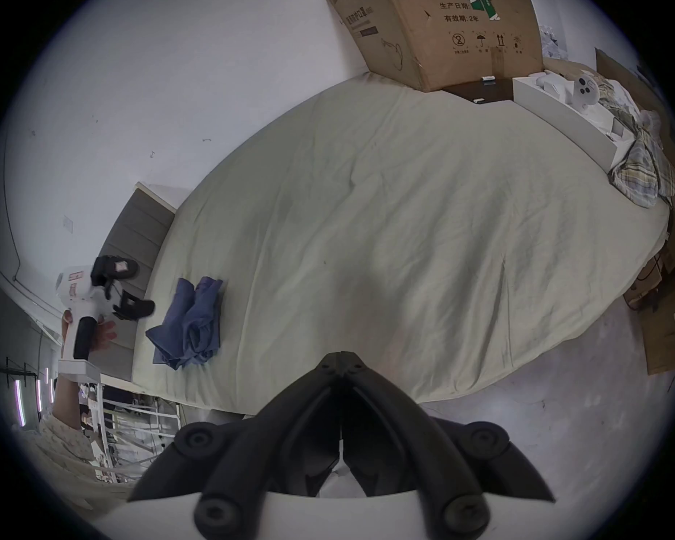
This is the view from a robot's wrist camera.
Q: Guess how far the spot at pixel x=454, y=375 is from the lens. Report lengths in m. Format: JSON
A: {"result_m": 0.154}
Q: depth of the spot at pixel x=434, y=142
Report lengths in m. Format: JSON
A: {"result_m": 0.285}
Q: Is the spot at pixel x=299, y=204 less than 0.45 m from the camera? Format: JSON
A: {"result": true}
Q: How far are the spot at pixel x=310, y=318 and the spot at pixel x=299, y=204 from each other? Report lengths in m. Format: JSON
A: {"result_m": 0.216}
